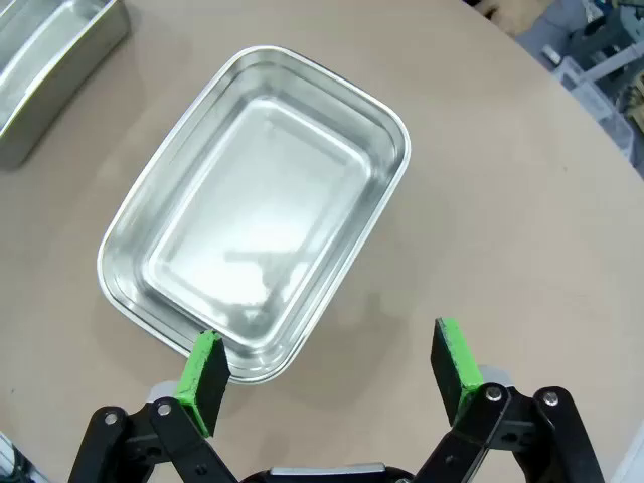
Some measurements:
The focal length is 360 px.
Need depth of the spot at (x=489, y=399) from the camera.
3.4 inches
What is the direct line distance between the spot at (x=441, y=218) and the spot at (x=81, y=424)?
12.6 inches
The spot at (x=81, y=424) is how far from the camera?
8.4 inches
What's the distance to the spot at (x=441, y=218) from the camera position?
10.4 inches
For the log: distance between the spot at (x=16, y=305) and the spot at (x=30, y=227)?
2.5 inches
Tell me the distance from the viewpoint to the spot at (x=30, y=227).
8.6 inches
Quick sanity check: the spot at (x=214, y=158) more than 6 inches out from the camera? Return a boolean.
true
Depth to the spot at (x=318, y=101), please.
9.5 inches
